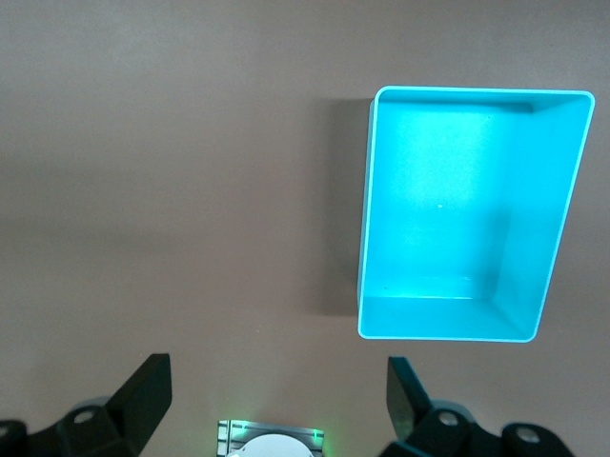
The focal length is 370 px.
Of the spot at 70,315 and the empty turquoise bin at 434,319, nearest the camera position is the empty turquoise bin at 434,319.
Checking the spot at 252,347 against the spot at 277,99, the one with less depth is the spot at 277,99.
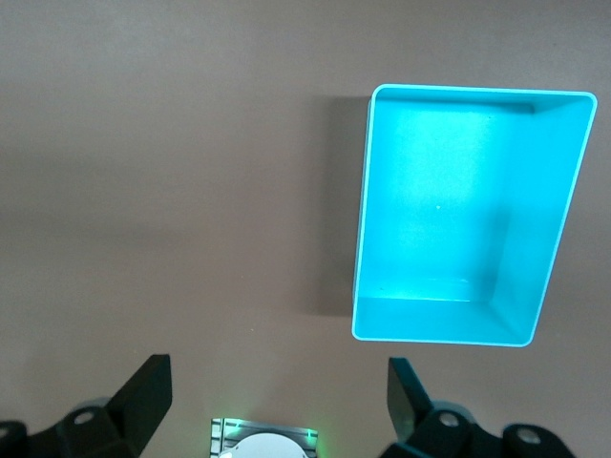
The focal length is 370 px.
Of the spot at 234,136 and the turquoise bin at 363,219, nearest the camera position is the turquoise bin at 363,219.
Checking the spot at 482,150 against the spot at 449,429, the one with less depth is the spot at 449,429.
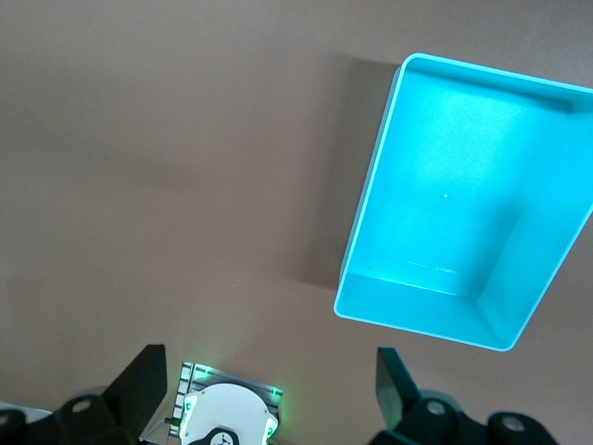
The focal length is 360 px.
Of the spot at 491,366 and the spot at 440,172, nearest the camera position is the spot at 440,172.
